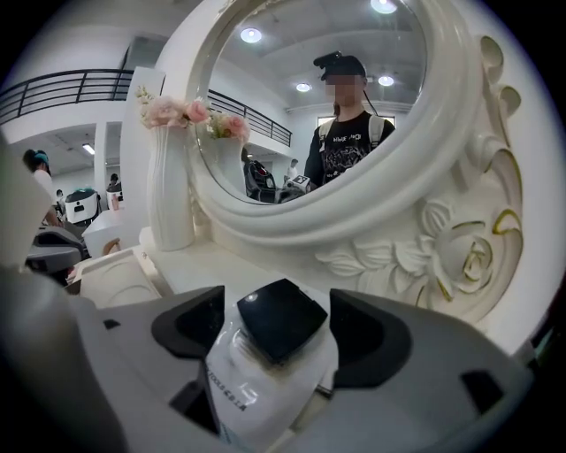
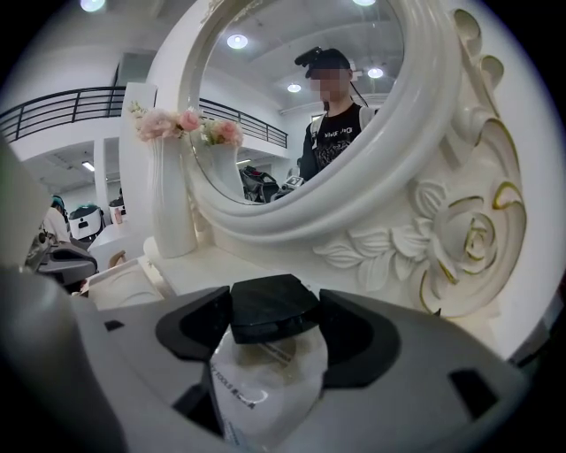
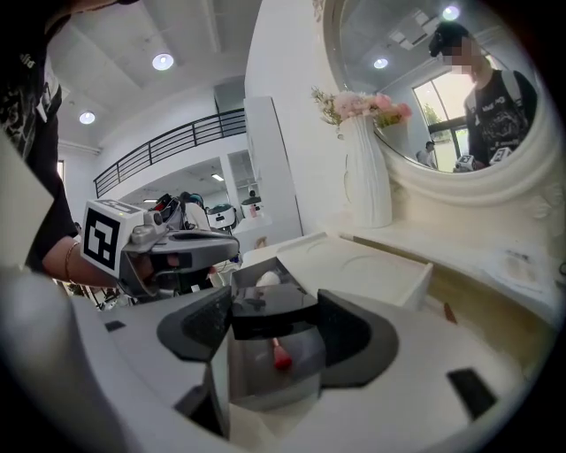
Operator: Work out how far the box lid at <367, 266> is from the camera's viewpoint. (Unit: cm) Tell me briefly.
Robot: Estimated at 16.9 cm.
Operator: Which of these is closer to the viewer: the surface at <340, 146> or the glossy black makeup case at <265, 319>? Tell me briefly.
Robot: Going with the glossy black makeup case at <265, 319>.
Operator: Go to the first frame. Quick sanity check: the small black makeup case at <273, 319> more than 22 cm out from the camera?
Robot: nope
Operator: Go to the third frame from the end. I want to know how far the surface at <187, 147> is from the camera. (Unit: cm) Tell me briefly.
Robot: Looks like 21.9 cm.
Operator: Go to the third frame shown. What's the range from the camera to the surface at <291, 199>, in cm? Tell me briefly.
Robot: 112.5 cm from the camera.
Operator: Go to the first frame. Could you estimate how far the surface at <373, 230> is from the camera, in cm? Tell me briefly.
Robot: 9.7 cm from the camera.
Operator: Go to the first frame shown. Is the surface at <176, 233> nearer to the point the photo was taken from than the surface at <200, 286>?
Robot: nope
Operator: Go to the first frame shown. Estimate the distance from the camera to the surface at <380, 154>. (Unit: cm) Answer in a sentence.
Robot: I'd say 7.8 cm.
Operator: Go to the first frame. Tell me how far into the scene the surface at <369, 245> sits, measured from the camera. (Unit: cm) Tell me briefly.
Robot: About 10.4 cm from the camera.
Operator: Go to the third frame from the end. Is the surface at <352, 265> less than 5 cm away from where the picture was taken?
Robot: nope
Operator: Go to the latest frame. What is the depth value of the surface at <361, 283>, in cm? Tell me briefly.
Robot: About 14.4 cm.
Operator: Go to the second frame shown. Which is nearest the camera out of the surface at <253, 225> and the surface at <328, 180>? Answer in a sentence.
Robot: The surface at <328, 180> is closest.
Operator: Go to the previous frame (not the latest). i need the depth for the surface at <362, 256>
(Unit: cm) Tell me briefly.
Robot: Roughly 11.1 cm.
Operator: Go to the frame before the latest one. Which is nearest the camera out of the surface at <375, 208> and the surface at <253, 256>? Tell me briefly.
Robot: The surface at <375, 208>, I think.
